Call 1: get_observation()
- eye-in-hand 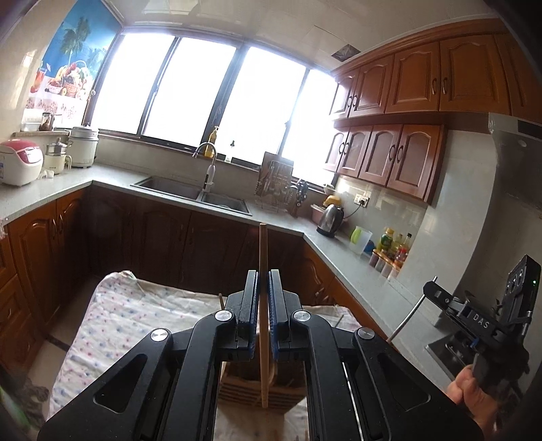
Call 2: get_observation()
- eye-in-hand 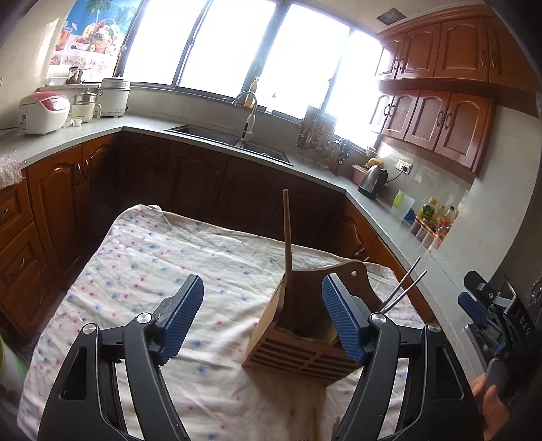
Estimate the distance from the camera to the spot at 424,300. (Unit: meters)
Roughly 0.5 meters.
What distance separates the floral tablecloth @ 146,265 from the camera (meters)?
The camera is 0.3 meters from the floral tablecloth @ 146,265.
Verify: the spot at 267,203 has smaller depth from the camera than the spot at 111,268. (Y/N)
N
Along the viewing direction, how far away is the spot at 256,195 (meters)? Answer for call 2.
Somewhere near 1.2 meters.
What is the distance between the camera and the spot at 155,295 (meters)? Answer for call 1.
It's 0.5 meters away.
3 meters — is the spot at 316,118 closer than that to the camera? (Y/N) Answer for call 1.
Y
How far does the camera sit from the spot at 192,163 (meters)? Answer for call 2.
The camera is 1.1 meters from the spot at 192,163.
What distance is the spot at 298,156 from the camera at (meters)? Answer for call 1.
About 1.9 meters from the camera.
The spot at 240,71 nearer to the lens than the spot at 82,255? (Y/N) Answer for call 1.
N
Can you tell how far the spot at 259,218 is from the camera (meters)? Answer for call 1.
It's roughly 1.3 meters from the lens.
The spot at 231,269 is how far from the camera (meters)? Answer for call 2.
Around 0.4 meters.
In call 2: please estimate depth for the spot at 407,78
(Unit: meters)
Depth: 0.9 meters.
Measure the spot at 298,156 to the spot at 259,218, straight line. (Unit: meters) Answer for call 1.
Looks like 1.0 meters.
